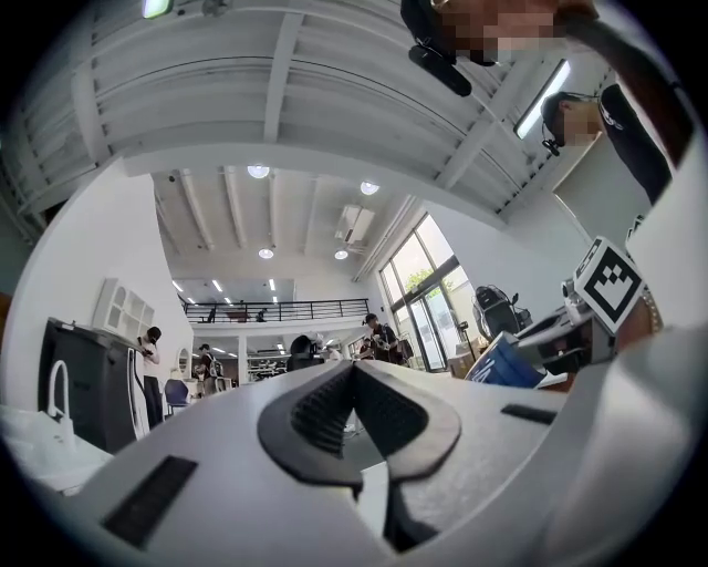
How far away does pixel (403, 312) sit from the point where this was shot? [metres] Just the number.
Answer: 6.12
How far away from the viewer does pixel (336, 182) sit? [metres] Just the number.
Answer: 4.89
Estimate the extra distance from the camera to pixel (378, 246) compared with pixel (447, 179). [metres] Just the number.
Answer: 4.69
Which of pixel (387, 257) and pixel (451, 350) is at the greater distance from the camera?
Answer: pixel (387, 257)
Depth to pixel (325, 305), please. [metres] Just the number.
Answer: 6.96
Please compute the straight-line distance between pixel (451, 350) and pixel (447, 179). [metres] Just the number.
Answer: 4.28
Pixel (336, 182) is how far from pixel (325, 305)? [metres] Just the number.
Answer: 4.72
